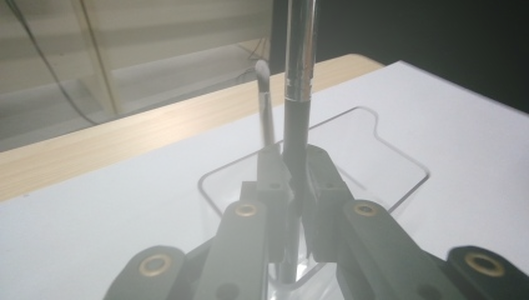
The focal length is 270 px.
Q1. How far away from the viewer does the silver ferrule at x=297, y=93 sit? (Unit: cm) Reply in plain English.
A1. 8.0 cm from the camera.

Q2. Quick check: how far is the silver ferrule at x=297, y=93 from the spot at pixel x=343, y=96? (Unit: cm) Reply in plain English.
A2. Estimated: 34.5 cm.

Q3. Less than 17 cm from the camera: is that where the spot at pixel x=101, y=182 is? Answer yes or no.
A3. No

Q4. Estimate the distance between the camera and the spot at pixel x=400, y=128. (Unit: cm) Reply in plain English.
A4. Roughly 35.5 cm from the viewpoint.

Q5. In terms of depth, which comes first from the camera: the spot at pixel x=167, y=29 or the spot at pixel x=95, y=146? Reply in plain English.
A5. The spot at pixel x=95, y=146 is nearer the lens.

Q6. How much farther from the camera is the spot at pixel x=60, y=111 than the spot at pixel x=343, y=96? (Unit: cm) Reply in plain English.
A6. 89.0 cm behind.

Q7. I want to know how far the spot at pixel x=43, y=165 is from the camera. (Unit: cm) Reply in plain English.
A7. I'd say 27.0 cm.

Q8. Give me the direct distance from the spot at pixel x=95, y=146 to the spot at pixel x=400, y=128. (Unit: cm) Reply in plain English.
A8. It's about 37.2 cm.

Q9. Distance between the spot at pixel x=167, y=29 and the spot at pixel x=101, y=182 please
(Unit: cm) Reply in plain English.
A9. About 126.6 cm, straight-line.

